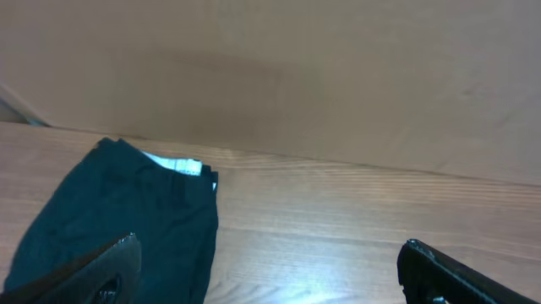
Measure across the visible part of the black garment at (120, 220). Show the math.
Actual size ≈ 27.0 cm
Edge pixels: (40, 213), (216, 229)
Size in the image = √((216 − 40)² + (229 − 213)²) = 177 px
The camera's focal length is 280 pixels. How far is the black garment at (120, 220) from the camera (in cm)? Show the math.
Distance from the camera = focal length × actual size / size in the image = 280 × 27.0 / 177 = 42.7 cm
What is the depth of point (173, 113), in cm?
47.5
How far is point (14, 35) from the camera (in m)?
0.353
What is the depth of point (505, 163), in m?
0.534
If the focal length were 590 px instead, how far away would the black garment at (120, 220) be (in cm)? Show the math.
Distance from the camera = focal length × actual size / size in the image = 590 × 27.0 / 177 = 90.0 cm
